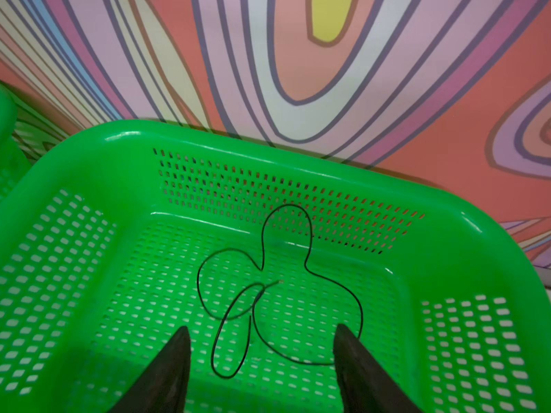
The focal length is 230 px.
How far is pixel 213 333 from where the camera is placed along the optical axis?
20.9 centimetres

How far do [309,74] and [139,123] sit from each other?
14.3 cm

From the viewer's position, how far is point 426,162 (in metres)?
0.212

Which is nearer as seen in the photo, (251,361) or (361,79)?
(361,79)

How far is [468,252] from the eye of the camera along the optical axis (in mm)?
200

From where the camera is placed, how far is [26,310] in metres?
0.151

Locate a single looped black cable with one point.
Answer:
(290, 205)

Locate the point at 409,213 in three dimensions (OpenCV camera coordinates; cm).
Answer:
(11.4, 0.5, 20.7)

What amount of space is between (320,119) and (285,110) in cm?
2.9

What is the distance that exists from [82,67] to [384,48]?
226 millimetres

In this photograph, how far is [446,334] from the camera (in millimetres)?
210

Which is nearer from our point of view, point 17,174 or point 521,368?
point 521,368

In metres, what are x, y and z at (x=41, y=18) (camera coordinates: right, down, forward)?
(-0.165, -0.125, 0.150)

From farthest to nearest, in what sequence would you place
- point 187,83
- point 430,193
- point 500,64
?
1. point 430,193
2. point 187,83
3. point 500,64

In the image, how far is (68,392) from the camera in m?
0.173

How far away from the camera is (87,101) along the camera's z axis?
0.661 ft

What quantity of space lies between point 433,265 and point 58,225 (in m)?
0.320

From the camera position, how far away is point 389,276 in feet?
0.839
